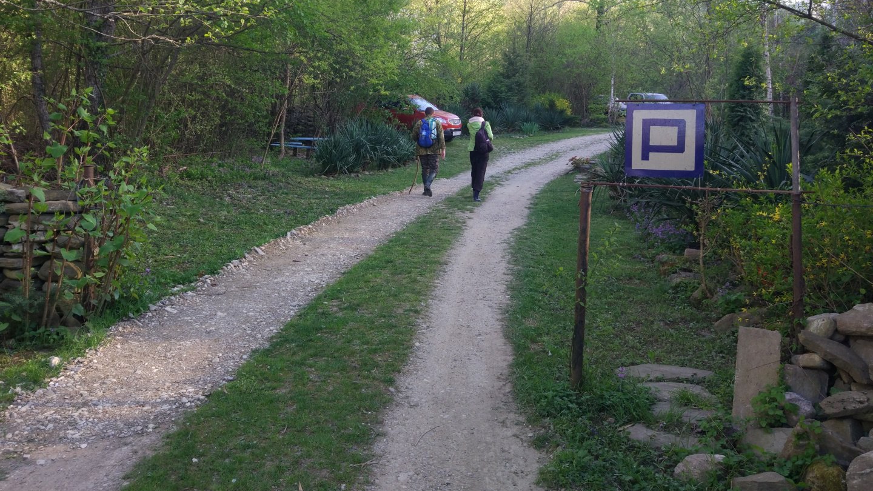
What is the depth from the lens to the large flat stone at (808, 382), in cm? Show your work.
Edges: (783, 379), (828, 379)
Actual size parallel to the image plane ≈ 28.6 cm
Size in the image = 828 - 783 = 45 px
Focal length ≈ 640 px
Depth = focal length * actual size / size in the image = 640 * 28.6 / 45 = 406.8 cm
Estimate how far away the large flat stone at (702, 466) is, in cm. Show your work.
Edges: (675, 466), (719, 468)
Actual size parallel to the image plane ≈ 24.9 cm
Size in the image = sqrt((719 - 675)^2 + (468 - 466)^2) = 44 px
Depth = focal length * actual size / size in the image = 640 * 24.9 / 44 = 362.2 cm
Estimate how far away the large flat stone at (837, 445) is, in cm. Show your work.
Edges: (844, 418), (844, 466)
Actual size parallel to the image plane ≈ 26.4 cm
Size in the image = 466 - 418 = 48 px
Depth = focal length * actual size / size in the image = 640 * 26.4 / 48 = 352.0 cm
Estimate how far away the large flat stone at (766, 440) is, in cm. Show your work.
Edges: (741, 440), (786, 441)
Actual size parallel to the image plane ≈ 26.4 cm
Size in the image = sqrt((786 - 741)^2 + (441 - 440)^2) = 45 px
Depth = focal length * actual size / size in the image = 640 * 26.4 / 45 = 375.5 cm
